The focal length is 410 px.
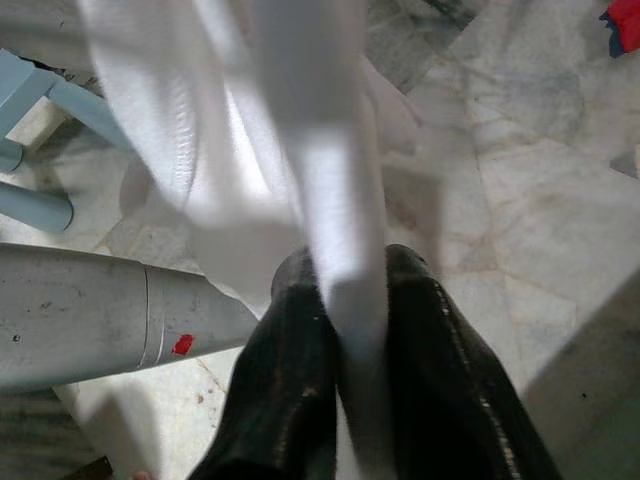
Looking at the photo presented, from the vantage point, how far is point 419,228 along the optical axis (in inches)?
31.18

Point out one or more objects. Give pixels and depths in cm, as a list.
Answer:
- cloth (330, 201): 6.1 cm

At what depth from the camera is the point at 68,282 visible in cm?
24.2

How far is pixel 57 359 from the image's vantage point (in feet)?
0.771

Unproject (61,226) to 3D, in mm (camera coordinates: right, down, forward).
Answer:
(-664, -25, 1040)

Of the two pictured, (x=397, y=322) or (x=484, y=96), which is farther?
(x=484, y=96)

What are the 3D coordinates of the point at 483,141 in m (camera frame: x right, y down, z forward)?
(0.328, -0.189, 0.802)

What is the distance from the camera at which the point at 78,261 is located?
0.255 m

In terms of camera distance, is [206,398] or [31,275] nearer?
[31,275]

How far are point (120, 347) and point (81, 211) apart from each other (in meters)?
0.925

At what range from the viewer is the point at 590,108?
77.9 cm

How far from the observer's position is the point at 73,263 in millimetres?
252

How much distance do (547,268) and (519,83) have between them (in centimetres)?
37.5

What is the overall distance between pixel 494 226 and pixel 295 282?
2.540ft

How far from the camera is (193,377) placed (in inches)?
32.92

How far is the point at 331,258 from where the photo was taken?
0.062 m

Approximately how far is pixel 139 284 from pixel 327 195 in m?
0.253

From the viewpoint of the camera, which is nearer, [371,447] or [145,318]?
[371,447]
